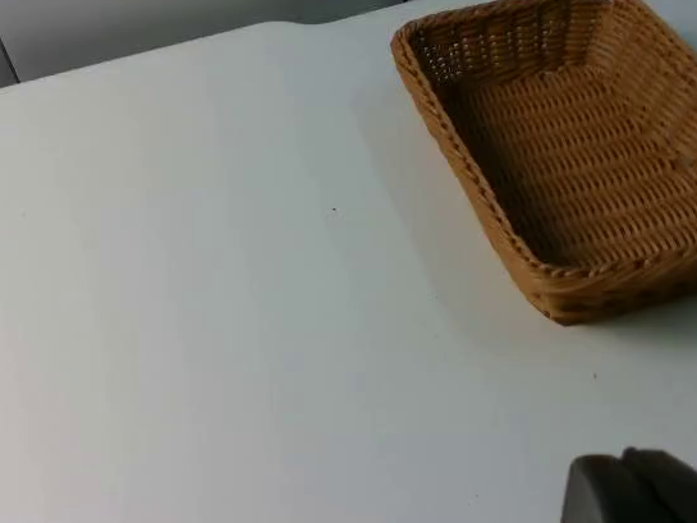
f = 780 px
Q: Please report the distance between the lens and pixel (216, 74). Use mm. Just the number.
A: 702
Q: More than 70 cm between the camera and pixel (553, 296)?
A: No.
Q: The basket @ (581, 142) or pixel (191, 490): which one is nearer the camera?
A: pixel (191, 490)
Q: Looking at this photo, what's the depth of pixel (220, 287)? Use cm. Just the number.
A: 52.7
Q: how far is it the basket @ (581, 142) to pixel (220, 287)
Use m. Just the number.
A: 0.287
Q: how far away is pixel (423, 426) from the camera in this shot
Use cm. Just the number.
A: 44.6
